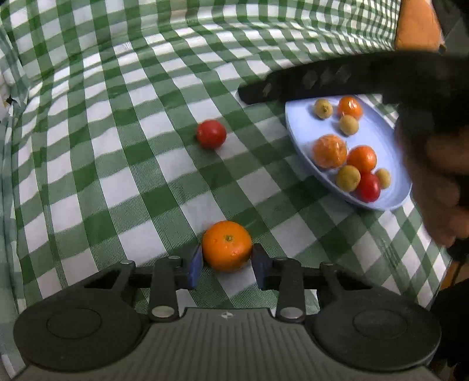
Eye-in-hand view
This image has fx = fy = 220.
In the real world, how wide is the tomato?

around 32 mm

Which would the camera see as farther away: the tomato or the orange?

the tomato

